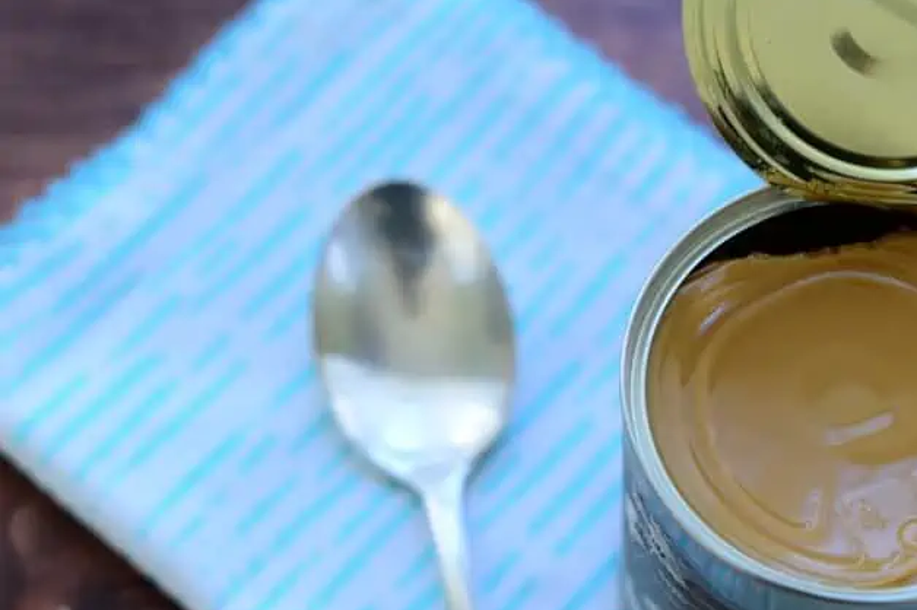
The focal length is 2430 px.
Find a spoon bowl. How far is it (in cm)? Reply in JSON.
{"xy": [413, 331], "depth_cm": 44.8}
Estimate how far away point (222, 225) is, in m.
0.465
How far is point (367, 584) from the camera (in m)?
0.435
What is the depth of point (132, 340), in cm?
45.3
